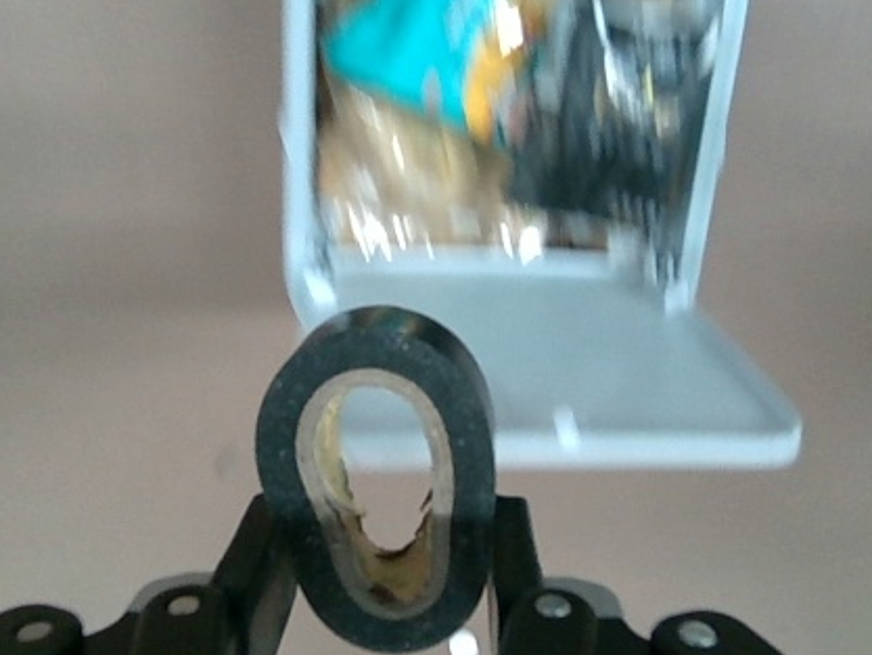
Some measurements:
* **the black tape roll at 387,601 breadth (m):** 0.040
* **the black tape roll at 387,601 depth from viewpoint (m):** 0.148
